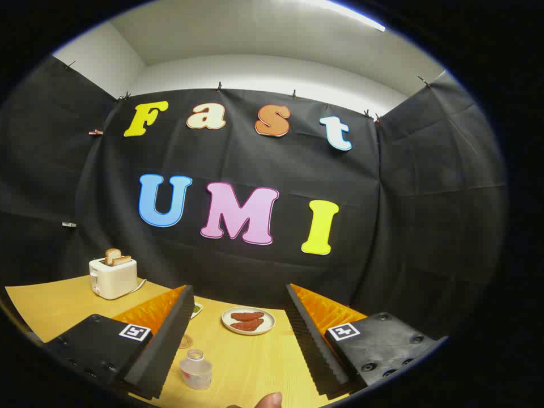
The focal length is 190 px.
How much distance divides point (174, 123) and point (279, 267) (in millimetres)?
1099

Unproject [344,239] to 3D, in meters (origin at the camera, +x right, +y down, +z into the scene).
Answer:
(0.367, 0.195, 0.861)

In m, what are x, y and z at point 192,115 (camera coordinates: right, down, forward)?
(-0.451, -0.626, 0.929)

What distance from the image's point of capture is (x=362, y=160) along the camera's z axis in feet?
3.099

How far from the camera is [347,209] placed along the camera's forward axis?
0.887m

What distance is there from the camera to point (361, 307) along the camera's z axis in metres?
0.751

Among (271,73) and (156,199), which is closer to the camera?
(156,199)

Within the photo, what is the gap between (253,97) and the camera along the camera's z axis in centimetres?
97.7

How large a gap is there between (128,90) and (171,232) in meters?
1.616

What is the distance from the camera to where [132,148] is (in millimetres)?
873

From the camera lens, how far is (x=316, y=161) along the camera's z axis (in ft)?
3.021

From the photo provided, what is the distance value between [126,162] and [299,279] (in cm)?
124.6

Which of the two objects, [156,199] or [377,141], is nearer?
[156,199]

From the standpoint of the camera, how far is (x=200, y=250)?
80.7cm

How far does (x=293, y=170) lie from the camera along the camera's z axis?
902mm

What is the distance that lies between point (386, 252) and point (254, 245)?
0.678m

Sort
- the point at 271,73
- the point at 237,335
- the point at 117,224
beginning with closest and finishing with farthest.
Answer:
1. the point at 237,335
2. the point at 117,224
3. the point at 271,73
